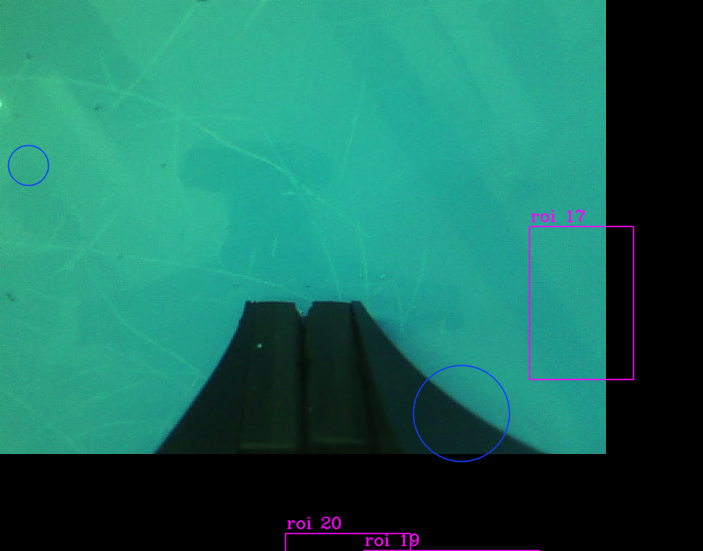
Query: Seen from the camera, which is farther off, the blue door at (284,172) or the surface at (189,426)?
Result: the blue door at (284,172)
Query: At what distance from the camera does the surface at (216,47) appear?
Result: 12.5 centimetres
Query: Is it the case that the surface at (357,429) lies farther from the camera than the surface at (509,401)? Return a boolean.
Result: false
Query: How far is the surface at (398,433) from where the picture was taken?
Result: 6.5 centimetres
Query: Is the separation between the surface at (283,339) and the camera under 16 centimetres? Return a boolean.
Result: true
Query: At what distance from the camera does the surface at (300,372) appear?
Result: 8.9 centimetres
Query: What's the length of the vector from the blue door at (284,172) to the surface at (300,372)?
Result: 5.7 centimetres
